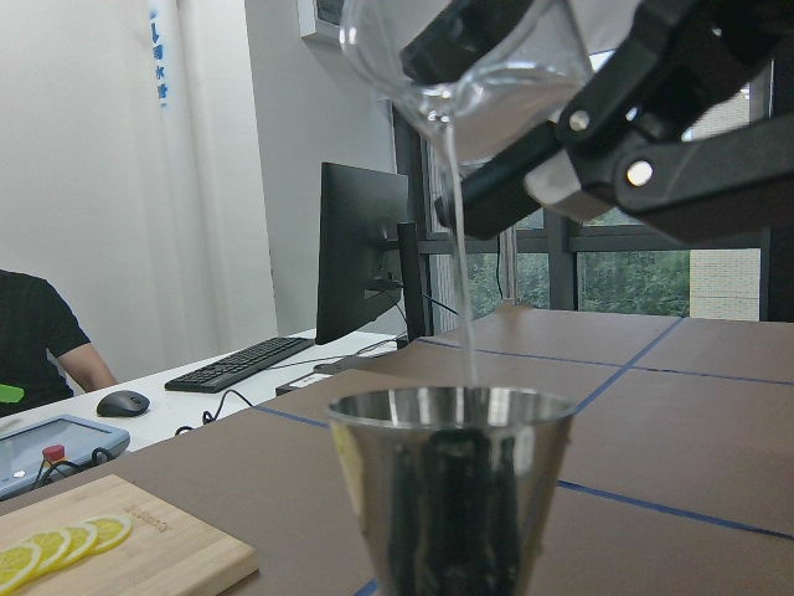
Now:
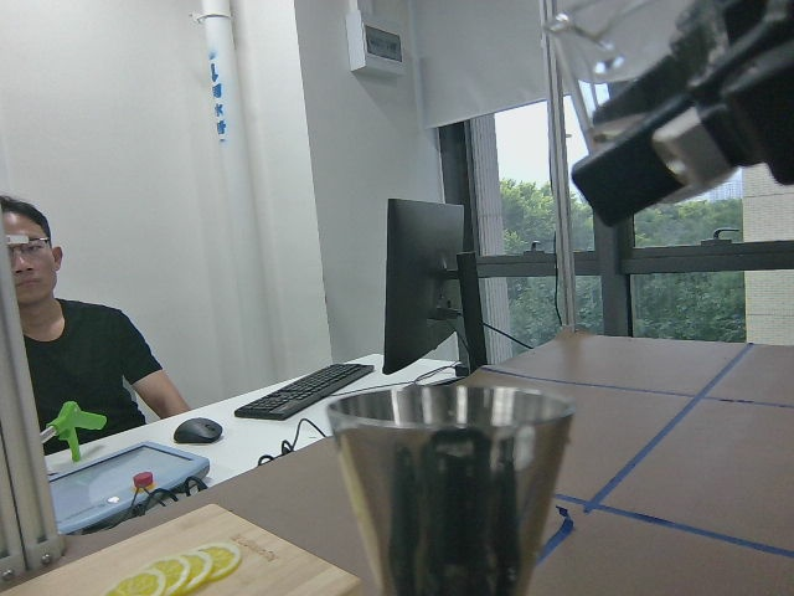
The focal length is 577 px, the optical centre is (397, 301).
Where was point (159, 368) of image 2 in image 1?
[87, 340]
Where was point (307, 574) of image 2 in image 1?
[198, 544]
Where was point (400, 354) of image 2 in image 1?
[334, 324]
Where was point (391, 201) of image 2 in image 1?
[325, 165]
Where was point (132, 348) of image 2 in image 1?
[57, 319]
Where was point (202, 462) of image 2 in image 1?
[121, 435]
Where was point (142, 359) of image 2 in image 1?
[68, 331]
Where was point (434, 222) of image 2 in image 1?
[375, 191]
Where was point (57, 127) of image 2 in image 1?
out of view
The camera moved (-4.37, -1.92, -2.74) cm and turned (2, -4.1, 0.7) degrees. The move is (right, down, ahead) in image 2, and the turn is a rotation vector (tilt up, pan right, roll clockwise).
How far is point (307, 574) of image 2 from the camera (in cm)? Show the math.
Match in image 1: (198, 544)
Lens distortion: small
With the camera's turn undone = (198, 544) rotated by (-2, 4.1, -0.7) degrees = (244, 565)
Shift in x = 244 - 307 = -63 px
Pixels from centre = 244 - 397 = -153 px
Depth = (focal length * move right - pixels from centre * move ahead) / shift = (577 * (-4.37) - (-153) * (-2.74)) / (-63) = (-2521.49 - 419.22) / (-63) = -2940.71 / (-63) = 46.7 cm
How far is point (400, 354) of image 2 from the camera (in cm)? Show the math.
Match in image 1: (334, 324)
Lens distortion: small
With the camera's turn undone = (334, 324) rotated by (-2, 4.1, -0.7) degrees = (376, 345)
Shift in x = 376 - 400 = -24 px
Pixels from centre = 376 - 397 = -21 px
Depth = (focal length * move right - pixels from centre * move ahead) / shift = (577 * (-4.37) - (-21) * (-2.74)) / (-24) = (-2521.49 - 57.54) / (-24) = -2579.03 / (-24) = 107.5 cm
